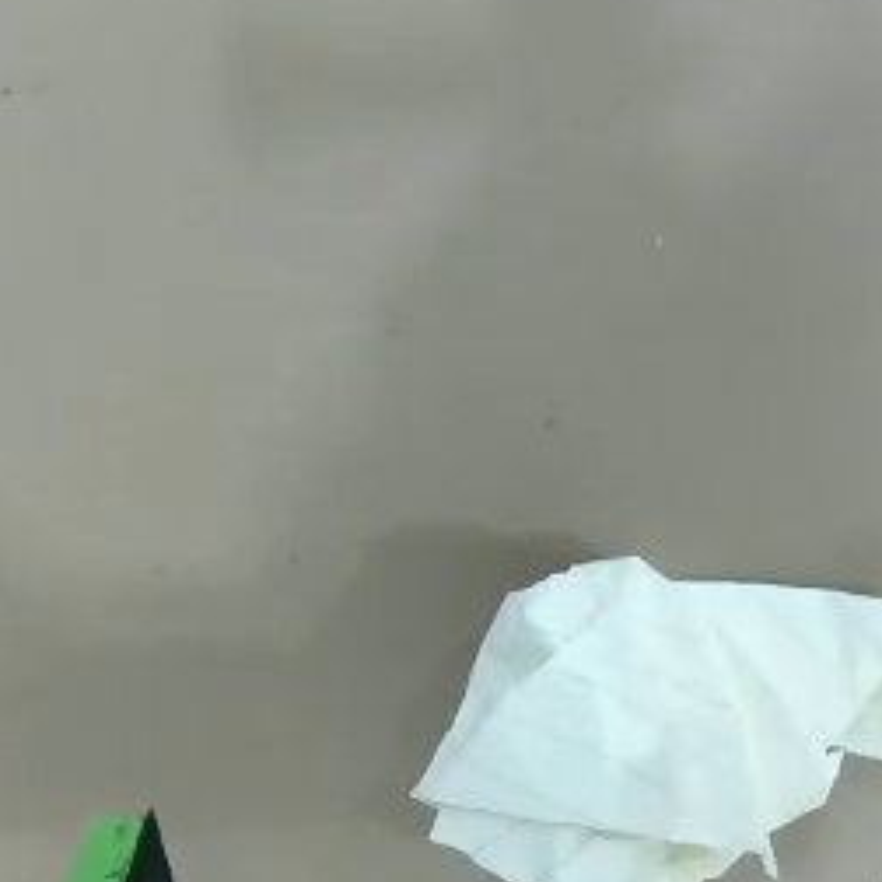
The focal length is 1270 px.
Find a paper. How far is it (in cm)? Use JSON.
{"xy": [649, 722], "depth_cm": 15.4}
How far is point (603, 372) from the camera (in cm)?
17.0
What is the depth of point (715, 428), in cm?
17.3
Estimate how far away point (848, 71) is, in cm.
15.9
